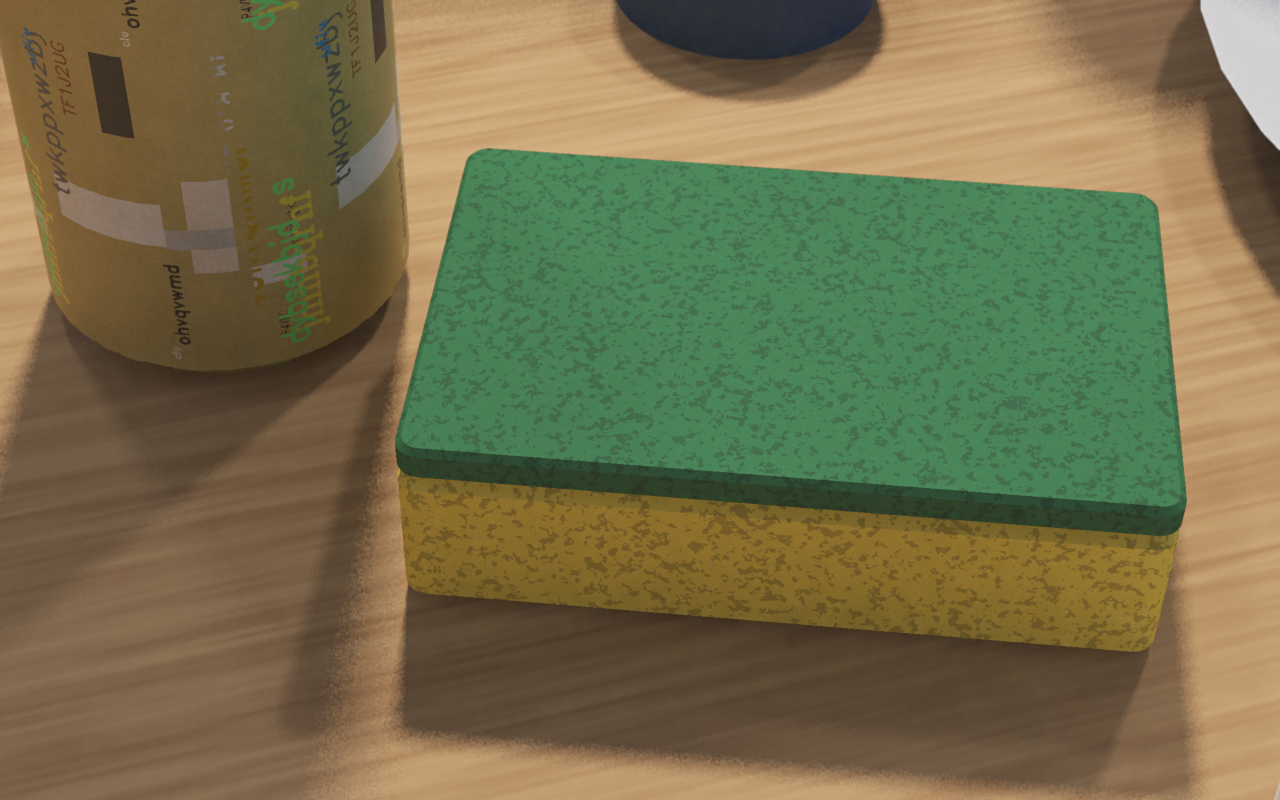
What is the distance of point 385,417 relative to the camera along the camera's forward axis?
1.280 ft

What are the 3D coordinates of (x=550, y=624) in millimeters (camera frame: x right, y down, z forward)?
(-14, 34, 357)

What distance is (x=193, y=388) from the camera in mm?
395

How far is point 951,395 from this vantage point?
1.143 feet

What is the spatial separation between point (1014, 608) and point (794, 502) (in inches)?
1.52

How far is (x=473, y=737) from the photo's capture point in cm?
34.1

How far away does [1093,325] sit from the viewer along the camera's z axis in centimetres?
36.0

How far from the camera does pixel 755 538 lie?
13.52 inches

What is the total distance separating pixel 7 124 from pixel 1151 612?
0.778 feet

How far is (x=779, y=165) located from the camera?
0.44m

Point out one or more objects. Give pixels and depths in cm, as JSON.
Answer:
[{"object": "sponge", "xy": [797, 400], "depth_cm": 34.7}]

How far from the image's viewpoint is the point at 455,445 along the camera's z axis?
339 millimetres

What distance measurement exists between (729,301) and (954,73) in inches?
4.81

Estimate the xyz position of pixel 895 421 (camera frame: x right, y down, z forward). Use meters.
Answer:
(0.038, 0.003, 0.344)

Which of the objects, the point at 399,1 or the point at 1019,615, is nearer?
the point at 1019,615

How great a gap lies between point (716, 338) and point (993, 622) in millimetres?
60

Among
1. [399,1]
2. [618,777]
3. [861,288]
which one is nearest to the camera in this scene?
[618,777]

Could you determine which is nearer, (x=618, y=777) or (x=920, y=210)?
(x=618, y=777)
